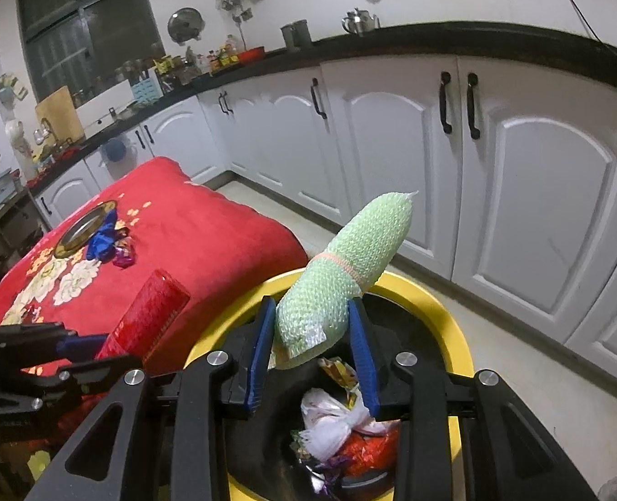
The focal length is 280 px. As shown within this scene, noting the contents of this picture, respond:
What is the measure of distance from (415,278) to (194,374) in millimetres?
902

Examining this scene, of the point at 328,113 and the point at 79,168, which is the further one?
the point at 79,168

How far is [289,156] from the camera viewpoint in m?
1.059

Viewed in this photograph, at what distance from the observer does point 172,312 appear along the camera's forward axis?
0.474 feet

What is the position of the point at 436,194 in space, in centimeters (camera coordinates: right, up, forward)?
(30.0, 12.9, 59.8)

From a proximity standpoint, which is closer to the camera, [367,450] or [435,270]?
[367,450]

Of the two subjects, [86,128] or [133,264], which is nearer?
[133,264]

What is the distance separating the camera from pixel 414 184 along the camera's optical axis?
0.638m

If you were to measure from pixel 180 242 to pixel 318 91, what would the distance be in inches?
23.66

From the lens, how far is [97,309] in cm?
27.1

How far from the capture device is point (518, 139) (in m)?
0.352

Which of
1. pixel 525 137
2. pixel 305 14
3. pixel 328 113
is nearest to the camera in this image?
pixel 525 137

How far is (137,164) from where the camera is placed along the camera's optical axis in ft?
4.670

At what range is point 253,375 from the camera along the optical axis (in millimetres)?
76

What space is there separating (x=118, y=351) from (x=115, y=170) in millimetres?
1710

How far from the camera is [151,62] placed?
5.117ft

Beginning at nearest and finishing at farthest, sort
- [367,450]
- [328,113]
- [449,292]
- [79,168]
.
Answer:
1. [367,450]
2. [328,113]
3. [449,292]
4. [79,168]

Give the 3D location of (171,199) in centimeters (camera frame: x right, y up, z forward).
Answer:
(-23.5, 8.5, 43.1)

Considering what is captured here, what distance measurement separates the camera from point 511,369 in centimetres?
53.9

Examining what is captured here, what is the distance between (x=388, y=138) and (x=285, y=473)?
70.9 cm

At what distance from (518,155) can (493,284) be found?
1.142ft

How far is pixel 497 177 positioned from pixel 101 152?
185.2 cm

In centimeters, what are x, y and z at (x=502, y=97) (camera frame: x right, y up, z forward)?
(32.6, 25.1, 33.2)
